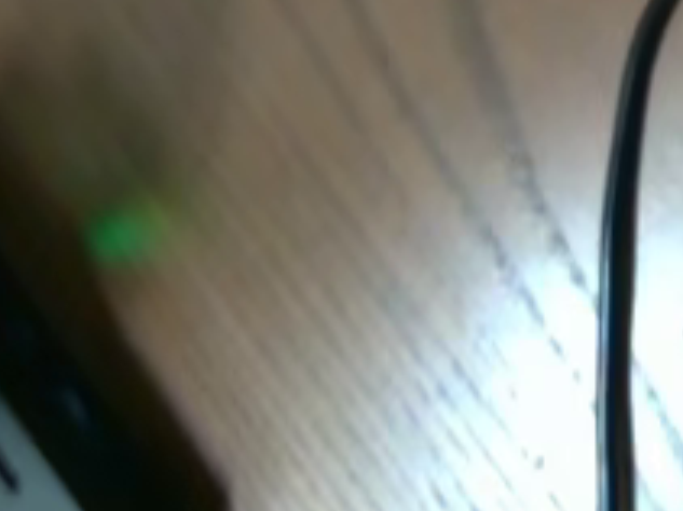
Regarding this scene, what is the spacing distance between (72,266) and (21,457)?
5.2cm

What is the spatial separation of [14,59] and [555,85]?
0.514 ft

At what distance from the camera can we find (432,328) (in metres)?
0.236

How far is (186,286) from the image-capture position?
0.279m

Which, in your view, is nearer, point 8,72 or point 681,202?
point 681,202

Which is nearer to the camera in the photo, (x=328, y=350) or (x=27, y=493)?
(x=328, y=350)

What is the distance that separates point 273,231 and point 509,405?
0.071 meters

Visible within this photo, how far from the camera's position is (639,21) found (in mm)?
194

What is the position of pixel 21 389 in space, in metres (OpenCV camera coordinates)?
(-0.078, 0.034, 0.288)

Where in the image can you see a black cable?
(619, 273)

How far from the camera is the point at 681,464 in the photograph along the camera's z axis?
204 mm

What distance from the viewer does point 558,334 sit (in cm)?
21.7

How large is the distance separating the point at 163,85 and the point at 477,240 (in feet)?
0.303

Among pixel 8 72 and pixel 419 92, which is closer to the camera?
pixel 419 92

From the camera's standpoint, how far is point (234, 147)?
26.1 cm

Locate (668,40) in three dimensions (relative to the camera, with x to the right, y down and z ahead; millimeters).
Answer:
(62, -41, 192)

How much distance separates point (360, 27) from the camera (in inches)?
9.20

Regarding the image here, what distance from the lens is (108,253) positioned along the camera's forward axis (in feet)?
0.964
